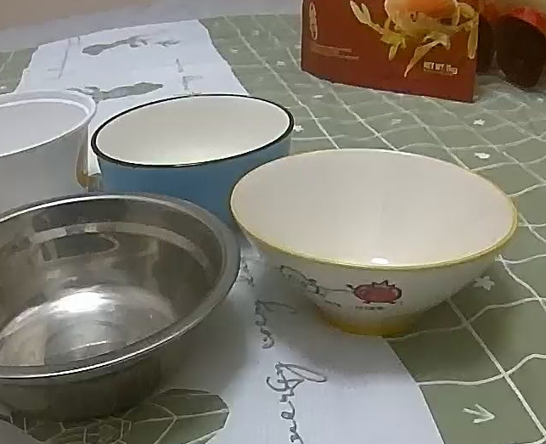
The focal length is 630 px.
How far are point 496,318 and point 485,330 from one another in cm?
1.4

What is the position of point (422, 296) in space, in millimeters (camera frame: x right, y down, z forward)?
(71, 34, 293)

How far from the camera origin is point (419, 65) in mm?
716

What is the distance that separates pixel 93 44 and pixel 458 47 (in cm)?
63.0

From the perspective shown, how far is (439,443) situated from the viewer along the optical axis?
25.5cm

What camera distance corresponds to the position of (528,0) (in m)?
0.742

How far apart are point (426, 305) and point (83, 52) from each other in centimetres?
86.3

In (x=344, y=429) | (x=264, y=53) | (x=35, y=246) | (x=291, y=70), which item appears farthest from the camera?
(x=264, y=53)

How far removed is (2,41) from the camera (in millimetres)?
1231

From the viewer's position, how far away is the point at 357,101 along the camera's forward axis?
68.1cm

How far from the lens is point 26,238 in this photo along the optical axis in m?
0.352

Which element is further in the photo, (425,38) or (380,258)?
(425,38)

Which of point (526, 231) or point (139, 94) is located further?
point (139, 94)

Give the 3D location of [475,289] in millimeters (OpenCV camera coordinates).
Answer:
(119, 36, 357)

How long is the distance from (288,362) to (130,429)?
84 mm

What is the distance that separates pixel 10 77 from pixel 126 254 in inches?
26.29

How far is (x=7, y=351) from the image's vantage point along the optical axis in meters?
0.313

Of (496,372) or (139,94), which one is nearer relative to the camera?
(496,372)

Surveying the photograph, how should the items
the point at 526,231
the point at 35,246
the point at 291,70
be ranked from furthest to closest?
the point at 291,70 → the point at 526,231 → the point at 35,246

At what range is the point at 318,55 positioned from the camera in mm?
792

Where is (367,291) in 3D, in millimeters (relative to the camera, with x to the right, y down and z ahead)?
(43, 31, 287)

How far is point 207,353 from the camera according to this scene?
0.313m

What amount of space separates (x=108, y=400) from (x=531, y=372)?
205mm
